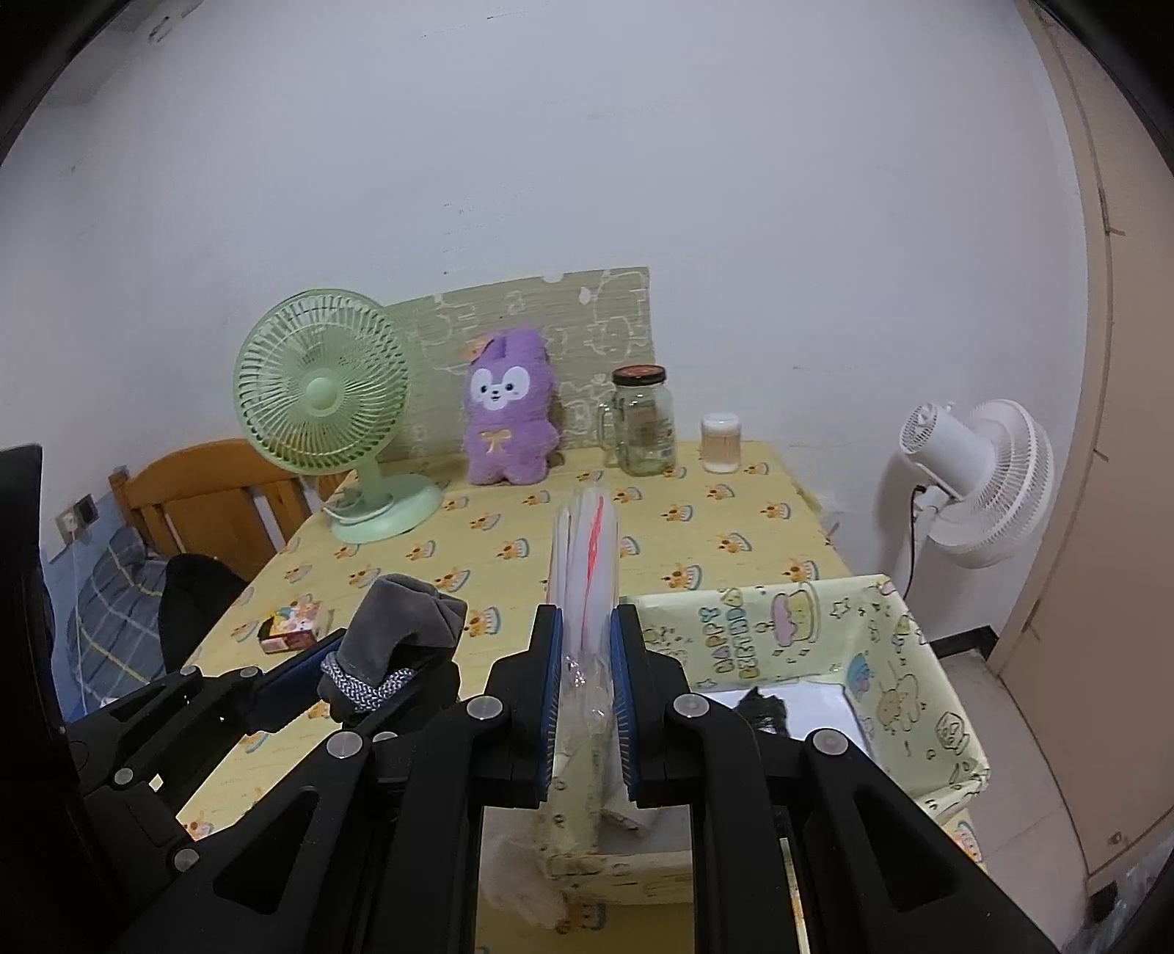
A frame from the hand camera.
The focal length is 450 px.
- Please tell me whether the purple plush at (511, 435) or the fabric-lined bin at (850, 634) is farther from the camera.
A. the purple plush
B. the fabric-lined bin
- A. the purple plush
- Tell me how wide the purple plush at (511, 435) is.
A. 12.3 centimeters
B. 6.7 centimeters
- A. 12.3 centimeters
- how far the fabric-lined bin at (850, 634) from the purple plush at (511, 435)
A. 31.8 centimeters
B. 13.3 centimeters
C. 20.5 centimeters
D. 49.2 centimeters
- D. 49.2 centimeters
